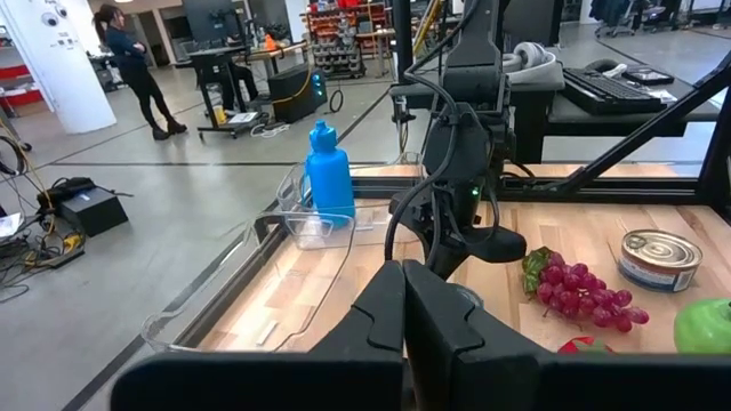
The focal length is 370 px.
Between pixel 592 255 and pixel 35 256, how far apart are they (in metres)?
3.21

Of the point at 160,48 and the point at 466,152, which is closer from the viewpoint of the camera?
the point at 466,152

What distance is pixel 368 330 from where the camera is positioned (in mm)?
65

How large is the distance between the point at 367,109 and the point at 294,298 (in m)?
4.42

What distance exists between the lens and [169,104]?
5461 mm

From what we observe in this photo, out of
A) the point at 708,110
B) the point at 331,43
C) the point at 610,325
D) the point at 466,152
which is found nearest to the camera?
the point at 466,152

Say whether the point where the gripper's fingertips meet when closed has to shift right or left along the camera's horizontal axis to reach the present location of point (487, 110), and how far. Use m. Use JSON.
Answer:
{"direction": "right", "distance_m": 0.120}

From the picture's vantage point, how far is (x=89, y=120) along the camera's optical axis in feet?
15.89

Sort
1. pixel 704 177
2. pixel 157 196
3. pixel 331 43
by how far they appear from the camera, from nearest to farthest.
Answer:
pixel 704 177, pixel 157 196, pixel 331 43

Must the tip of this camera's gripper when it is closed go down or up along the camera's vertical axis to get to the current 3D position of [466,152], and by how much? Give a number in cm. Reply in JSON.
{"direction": "up", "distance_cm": 7.4}

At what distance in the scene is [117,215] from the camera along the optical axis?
9.005ft

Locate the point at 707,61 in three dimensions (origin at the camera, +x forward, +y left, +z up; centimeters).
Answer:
(394.6, -364.7, 159.1)

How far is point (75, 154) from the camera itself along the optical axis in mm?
4400

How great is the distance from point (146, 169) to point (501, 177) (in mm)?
3895

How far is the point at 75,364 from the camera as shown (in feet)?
5.32

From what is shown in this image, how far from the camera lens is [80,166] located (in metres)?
4.06

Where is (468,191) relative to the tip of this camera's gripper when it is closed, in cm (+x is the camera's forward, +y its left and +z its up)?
(29.9, -10.0, 3.9)

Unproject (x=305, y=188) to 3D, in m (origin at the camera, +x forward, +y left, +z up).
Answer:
(0.725, 0.124, 0.039)

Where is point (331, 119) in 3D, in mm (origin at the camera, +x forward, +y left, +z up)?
(4484, 447, 1085)

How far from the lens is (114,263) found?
2.31m

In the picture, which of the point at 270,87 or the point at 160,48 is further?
the point at 160,48

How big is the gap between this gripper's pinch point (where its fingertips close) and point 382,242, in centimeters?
53.8

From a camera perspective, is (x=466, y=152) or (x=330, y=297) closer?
(x=466, y=152)

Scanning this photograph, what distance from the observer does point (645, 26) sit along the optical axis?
5507 mm

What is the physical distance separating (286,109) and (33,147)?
11.038 ft

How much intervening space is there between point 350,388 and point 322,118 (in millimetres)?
4695

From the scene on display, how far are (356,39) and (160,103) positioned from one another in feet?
9.36
